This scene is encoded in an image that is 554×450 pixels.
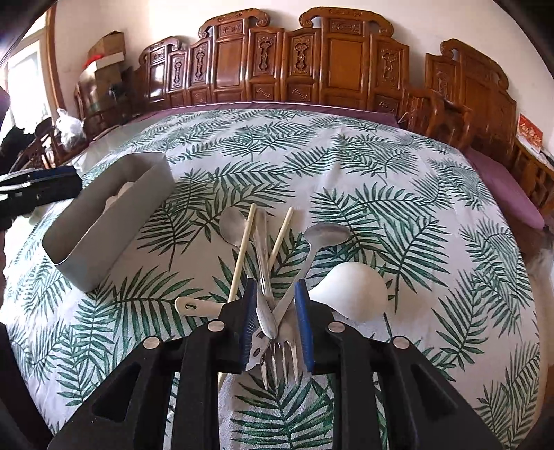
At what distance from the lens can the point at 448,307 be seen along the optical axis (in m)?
0.141

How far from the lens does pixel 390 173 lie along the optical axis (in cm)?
29.0

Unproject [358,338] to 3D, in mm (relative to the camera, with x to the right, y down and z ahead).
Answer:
(32, 41, 71)

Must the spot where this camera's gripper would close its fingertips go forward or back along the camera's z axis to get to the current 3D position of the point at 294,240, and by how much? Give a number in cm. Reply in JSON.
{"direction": "forward", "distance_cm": 7.7}

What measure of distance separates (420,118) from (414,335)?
2.547 ft

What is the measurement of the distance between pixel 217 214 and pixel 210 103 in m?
1.334

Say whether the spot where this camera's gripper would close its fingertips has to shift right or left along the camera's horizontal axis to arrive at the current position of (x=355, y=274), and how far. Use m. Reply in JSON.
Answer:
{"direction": "right", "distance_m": 0.059}

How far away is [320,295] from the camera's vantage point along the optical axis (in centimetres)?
14.9

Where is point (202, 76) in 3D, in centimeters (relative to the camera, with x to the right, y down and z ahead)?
(-50.2, -106.9, 109.7)

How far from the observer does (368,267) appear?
160 millimetres

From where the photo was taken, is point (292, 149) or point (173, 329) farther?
point (292, 149)

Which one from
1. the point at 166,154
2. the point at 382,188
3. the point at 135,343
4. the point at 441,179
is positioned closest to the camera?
the point at 135,343

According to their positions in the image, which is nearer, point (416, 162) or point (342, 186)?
point (342, 186)

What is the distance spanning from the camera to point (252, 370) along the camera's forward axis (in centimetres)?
12.6

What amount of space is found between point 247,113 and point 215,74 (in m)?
0.952

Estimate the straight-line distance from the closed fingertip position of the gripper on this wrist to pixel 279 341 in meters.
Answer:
0.043

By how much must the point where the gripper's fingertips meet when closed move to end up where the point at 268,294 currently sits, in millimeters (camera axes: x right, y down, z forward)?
(-7, 11, 32)

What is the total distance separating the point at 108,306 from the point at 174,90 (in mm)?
1664

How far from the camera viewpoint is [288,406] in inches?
4.24

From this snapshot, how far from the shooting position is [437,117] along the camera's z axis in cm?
41.9

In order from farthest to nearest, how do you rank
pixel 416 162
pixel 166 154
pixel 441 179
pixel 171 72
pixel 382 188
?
pixel 171 72 > pixel 166 154 > pixel 416 162 > pixel 441 179 > pixel 382 188

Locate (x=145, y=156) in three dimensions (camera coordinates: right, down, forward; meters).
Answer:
(-0.200, -0.118, 0.270)

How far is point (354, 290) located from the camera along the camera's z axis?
0.474 feet

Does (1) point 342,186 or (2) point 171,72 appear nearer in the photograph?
(1) point 342,186

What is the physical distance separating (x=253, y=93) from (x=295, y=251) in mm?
1241

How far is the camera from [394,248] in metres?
0.194

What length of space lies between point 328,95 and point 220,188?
3.395 feet
